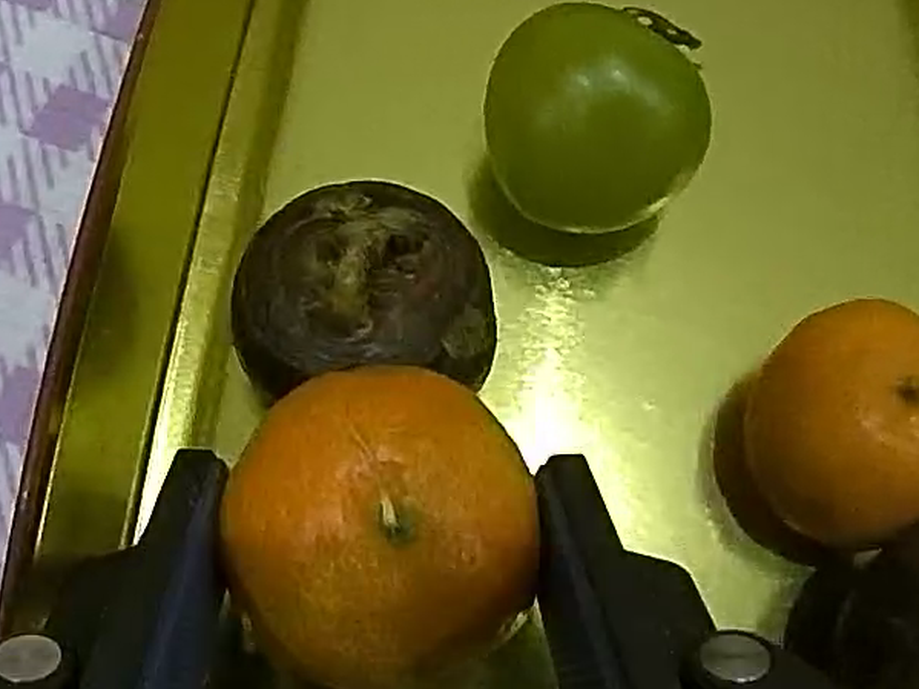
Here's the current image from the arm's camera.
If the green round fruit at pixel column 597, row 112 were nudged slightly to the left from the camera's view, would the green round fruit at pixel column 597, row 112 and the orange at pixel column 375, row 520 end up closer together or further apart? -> closer together
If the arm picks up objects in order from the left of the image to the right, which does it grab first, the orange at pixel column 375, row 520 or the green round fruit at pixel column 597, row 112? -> the orange
